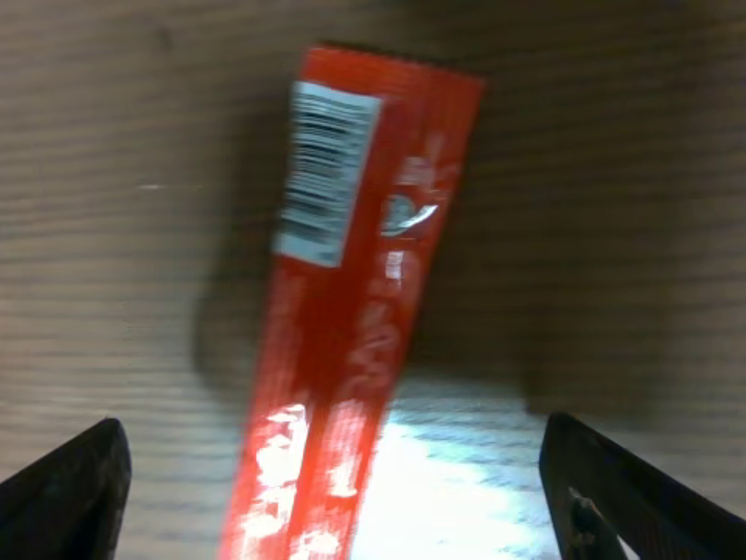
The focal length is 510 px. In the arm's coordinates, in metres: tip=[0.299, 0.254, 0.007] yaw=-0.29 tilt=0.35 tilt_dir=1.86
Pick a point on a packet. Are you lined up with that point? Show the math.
Packet: pixel (384, 109)
Spot straight below the gripper: (343, 421)
Gap right in the image ≈ 0.008 m
Gap up in the image ≈ 0.067 m
Image right, in the arm's axes = (cos(yaw), sin(yaw)) = (cos(-0.29), sin(-0.29)) = (0.958, -0.286)
Image up, in the arm's axes = (-sin(yaw), cos(yaw)) = (0.286, 0.958)
Move = gap right × image right + gap up × image up = 0.008 × (0.958, -0.286) + 0.067 × (0.286, 0.958) = (0.027, 0.062) m
New position = tip + move = (0.299, 0.254) + (0.027, 0.062) = (0.326, 0.316) m
Distance to move = √(0.027² + 0.062²) = 0.068 m
Lined up (within 0.02 m)? 0.068 ≥ 0.02, so no
